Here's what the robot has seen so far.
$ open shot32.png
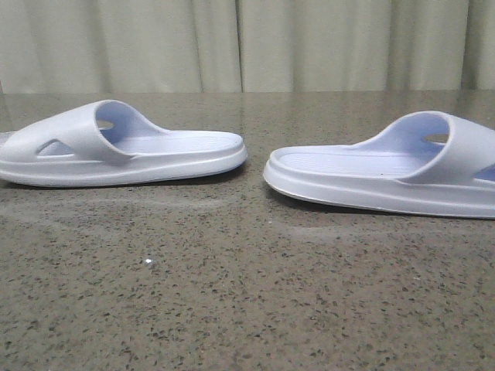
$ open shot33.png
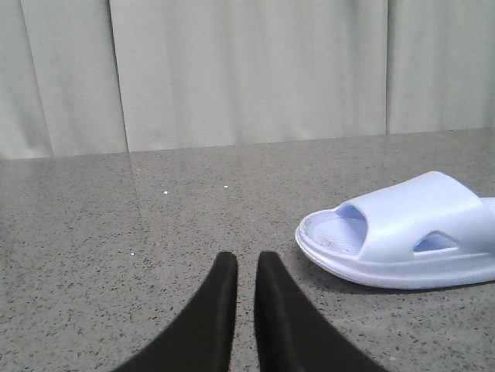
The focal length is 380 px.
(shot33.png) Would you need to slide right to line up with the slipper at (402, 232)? Yes
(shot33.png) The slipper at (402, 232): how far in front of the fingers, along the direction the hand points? 130 mm from the fingertips.
